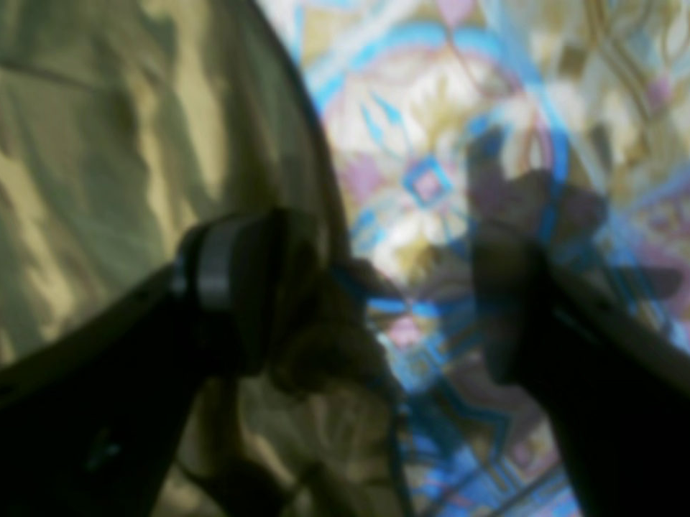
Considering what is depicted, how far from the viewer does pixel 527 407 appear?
14.7 centimetres

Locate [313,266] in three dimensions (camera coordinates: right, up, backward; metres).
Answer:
(-0.010, -0.002, -0.125)

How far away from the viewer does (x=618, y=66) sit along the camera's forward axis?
4.34 inches

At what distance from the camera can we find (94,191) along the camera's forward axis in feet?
0.376

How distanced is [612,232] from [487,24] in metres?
0.076

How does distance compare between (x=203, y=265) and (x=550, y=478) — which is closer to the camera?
(x=203, y=265)

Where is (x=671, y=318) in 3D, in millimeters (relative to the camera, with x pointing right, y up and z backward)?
(115, -21, -131)

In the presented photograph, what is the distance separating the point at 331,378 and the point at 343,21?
10.8cm

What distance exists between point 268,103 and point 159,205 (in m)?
0.042

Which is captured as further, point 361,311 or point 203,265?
point 361,311

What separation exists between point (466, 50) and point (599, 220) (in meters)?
0.068

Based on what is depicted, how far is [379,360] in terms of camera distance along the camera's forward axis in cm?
14.0

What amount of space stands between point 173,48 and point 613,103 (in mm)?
126

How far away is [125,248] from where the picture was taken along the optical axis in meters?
0.118

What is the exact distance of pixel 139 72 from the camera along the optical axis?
4.16 inches

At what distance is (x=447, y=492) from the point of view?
0.163m

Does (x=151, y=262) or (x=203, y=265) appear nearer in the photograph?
(x=203, y=265)

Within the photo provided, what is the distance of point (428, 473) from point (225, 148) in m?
0.146

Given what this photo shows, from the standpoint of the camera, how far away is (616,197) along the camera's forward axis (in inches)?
4.76

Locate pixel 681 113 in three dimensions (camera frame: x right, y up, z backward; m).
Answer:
(0.101, 0.044, -0.112)

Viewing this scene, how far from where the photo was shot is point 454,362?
144 mm
